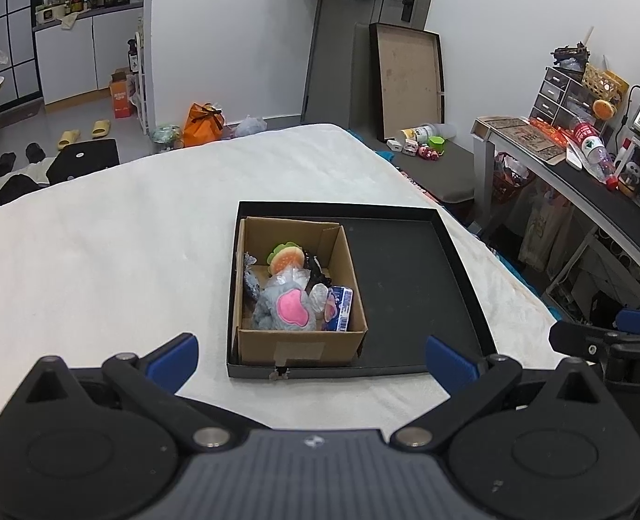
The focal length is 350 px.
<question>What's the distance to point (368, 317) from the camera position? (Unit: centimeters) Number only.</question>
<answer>54.3</answer>
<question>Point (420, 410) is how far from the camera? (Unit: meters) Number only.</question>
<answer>0.441</answer>
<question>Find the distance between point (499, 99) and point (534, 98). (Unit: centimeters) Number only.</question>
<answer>14.4</answer>
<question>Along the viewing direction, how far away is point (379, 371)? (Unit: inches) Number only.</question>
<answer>17.9</answer>
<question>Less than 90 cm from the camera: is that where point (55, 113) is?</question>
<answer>No</answer>
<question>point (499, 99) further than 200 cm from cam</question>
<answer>No</answer>
